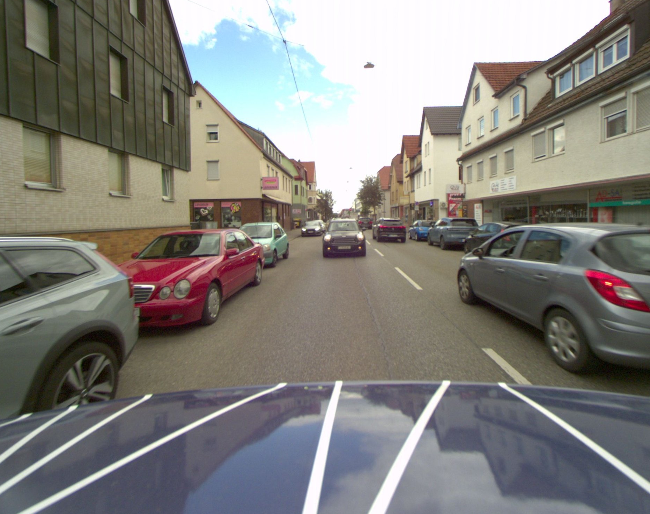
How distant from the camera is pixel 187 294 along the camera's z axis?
4455 millimetres

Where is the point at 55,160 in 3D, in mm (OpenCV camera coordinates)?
(-6064, -2210, 7289)

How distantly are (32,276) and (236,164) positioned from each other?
23619mm

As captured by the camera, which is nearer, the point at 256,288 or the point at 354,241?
the point at 256,288

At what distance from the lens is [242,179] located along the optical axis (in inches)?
965

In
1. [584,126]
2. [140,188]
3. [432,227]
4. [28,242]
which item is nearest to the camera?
[28,242]

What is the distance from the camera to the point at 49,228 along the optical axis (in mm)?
7228

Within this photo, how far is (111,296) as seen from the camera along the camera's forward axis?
9.97ft

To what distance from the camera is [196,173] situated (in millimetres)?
24674

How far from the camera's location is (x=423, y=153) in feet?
112

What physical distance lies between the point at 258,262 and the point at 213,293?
2.60 m

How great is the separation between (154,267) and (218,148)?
21.5 meters

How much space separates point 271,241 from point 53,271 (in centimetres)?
833

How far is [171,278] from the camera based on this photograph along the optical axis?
4.87 meters

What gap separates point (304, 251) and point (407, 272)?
311 inches

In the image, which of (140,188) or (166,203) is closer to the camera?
(140,188)

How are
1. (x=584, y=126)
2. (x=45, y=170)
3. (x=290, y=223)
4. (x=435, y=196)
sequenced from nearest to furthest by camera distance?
1. (x=45, y=170)
2. (x=584, y=126)
3. (x=435, y=196)
4. (x=290, y=223)

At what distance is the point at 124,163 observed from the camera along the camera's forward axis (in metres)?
9.56

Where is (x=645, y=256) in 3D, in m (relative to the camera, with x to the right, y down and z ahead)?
(2.53, -0.01, 2.39)

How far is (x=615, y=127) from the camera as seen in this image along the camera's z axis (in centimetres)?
1028

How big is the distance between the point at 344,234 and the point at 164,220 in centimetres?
674

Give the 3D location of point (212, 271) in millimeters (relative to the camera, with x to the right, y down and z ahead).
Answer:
(-1763, 205, 5180)

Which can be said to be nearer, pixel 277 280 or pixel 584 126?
pixel 277 280
